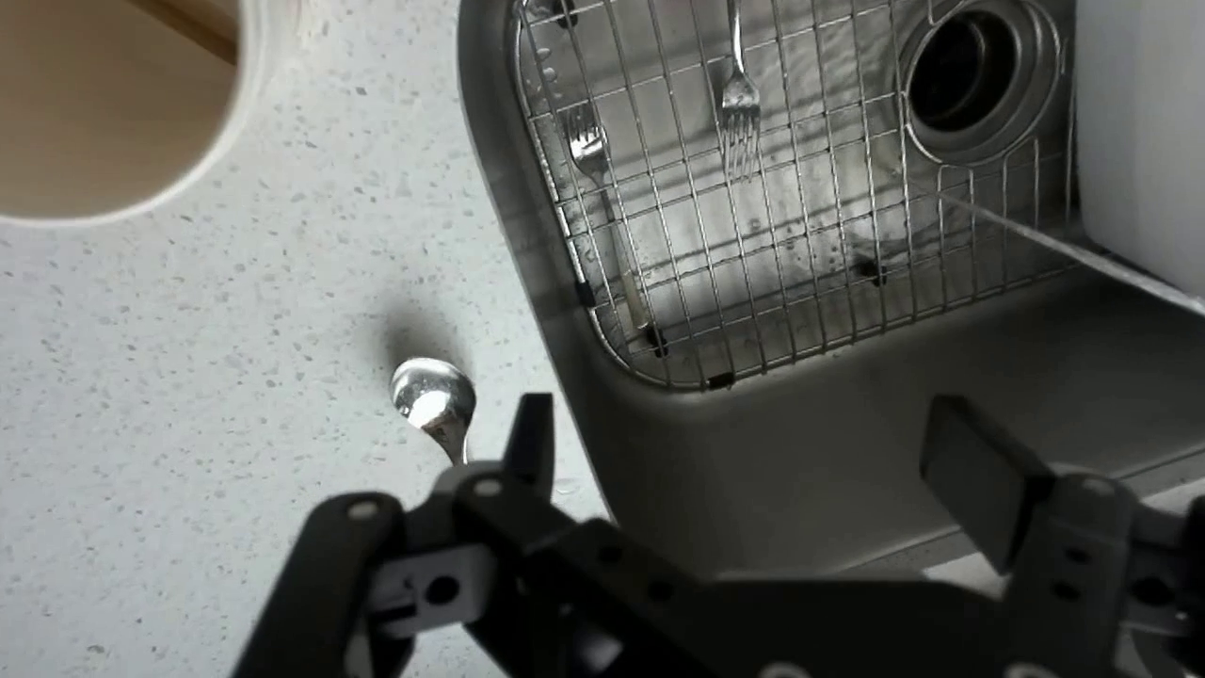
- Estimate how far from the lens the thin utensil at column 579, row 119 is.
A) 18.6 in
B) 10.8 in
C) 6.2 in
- A
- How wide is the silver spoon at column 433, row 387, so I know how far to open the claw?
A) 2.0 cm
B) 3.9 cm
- B
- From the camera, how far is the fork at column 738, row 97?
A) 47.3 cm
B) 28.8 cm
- A
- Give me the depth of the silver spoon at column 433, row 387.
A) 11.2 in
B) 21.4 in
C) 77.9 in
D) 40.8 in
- A
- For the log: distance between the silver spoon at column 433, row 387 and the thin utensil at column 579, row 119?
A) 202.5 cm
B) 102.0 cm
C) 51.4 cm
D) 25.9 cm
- D
